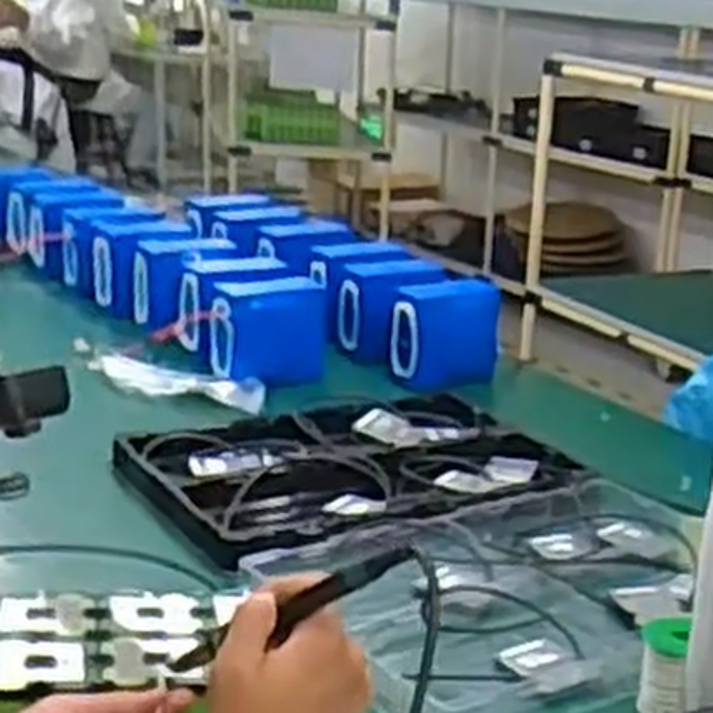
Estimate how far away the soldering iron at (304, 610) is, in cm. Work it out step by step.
Edges: (170, 670), (415, 551)
Actual size parallel to the image plane ≈ 14.9 cm
Size in pixels = √((415 - 170)² + (670 - 551)²) = 272 px
Focal length ≈ 1350 px
Distance from the camera = focal length × actual size / size in pixels = 1350 × 14.9 / 272 = 74.0 cm
